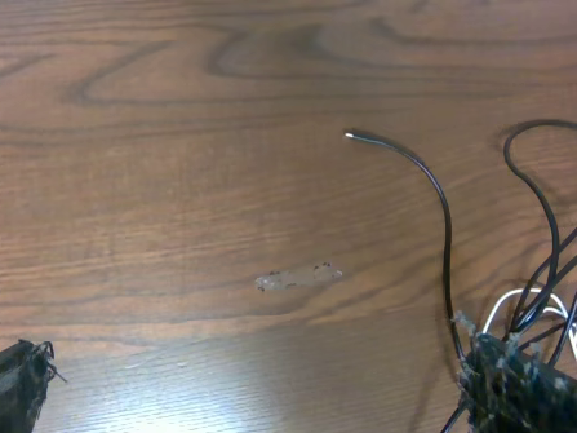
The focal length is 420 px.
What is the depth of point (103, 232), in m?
0.390
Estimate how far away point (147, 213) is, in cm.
39.3
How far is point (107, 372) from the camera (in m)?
0.380
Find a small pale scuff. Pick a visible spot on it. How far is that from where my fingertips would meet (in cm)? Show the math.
Where the fingertips would meet: pixel (244, 384), depth ~ 9.5 cm
Small pale scuff: pixel (297, 274), depth ~ 39.5 cm
Forward = object depth - fingertip depth = 39.5 - 9.5 = 30.0 cm
Right of the fingertips ~ 4.9 cm
Down from the fingertips ~ 0.6 cm
Straight-line distance = sqrt(forward**2 + right**2 + down**2) = sqrt(30.0**2 + 4.9**2 + 0.6**2) = 30.4 cm
